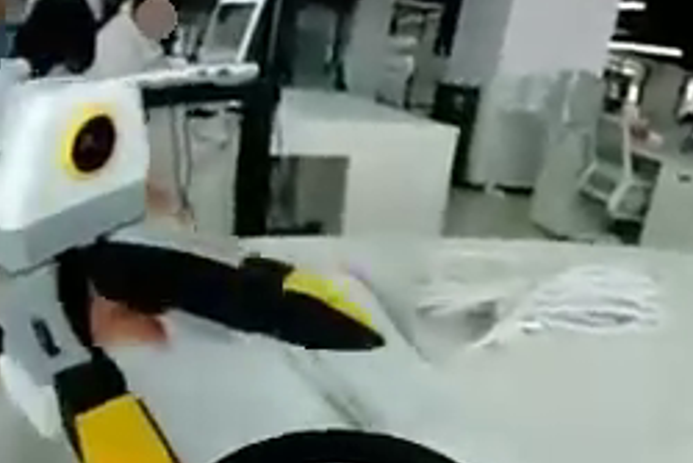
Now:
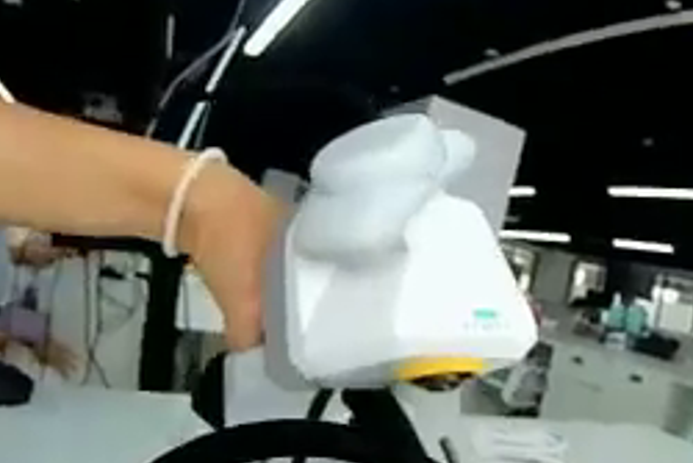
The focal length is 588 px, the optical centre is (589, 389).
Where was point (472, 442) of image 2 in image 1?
[568, 283]
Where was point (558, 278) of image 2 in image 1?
[669, 91]
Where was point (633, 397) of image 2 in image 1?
out of view
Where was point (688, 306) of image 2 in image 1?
out of view
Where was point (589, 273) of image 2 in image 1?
out of view
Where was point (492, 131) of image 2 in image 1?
out of view
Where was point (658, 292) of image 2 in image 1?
out of view
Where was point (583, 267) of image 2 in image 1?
out of view
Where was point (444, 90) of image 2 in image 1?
out of view
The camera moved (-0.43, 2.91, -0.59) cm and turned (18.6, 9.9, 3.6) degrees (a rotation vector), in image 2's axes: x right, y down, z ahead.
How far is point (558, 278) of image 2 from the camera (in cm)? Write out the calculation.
Same point in image 1: (669, 91)
Lens distortion: too large to triangulate
Depth ~ 518.0 cm
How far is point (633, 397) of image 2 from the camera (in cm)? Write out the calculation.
Same point in image 1: out of view, so can't triangulate
Depth ~ 275.1 cm
